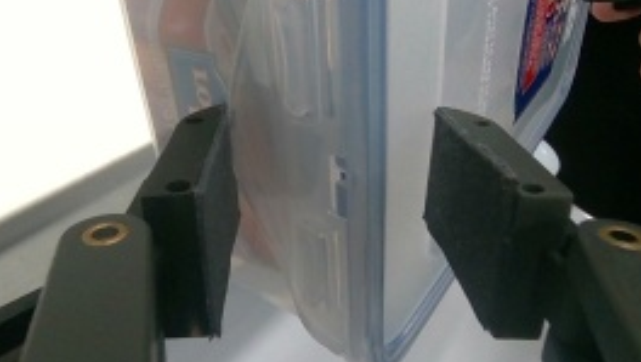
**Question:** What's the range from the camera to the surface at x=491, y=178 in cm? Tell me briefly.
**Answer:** Depth: 9.0cm.

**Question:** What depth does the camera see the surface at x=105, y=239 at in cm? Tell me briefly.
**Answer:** 7.6cm or so.

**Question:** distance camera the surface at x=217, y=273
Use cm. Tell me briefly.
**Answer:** About 9.0cm from the camera.

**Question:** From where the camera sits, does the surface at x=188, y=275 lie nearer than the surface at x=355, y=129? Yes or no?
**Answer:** yes

